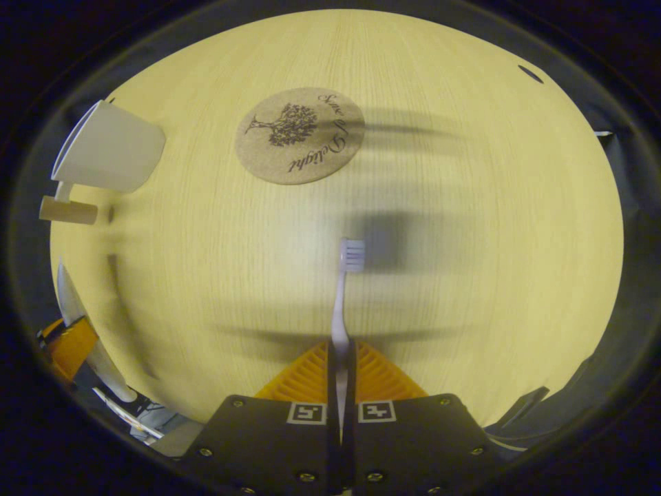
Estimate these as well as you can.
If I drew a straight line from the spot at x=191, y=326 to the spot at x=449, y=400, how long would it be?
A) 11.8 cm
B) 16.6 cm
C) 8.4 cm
B
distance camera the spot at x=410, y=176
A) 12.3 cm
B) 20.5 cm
A
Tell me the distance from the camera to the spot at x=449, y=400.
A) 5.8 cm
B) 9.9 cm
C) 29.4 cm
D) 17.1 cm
A
